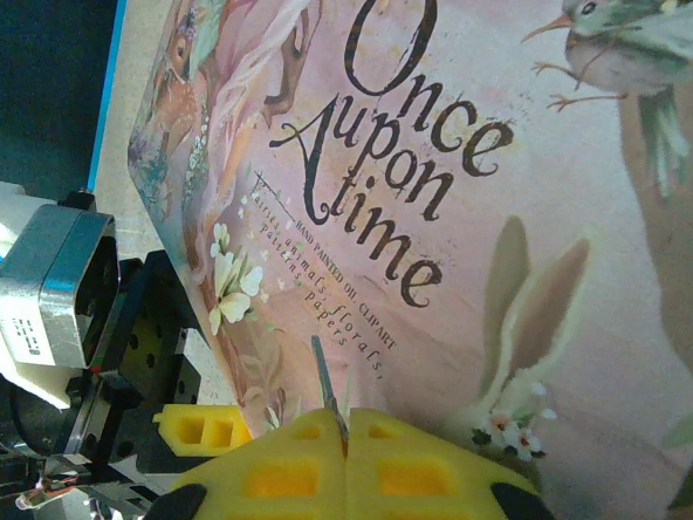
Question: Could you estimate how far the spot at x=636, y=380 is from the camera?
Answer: approximately 2.5 inches

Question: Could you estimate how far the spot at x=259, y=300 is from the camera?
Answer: approximately 5.3 inches

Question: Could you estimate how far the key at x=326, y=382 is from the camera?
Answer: approximately 4.3 inches

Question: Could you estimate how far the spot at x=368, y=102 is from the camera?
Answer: approximately 4.2 inches

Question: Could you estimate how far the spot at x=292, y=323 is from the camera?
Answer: approximately 4.8 inches

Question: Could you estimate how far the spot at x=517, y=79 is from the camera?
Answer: approximately 3.1 inches

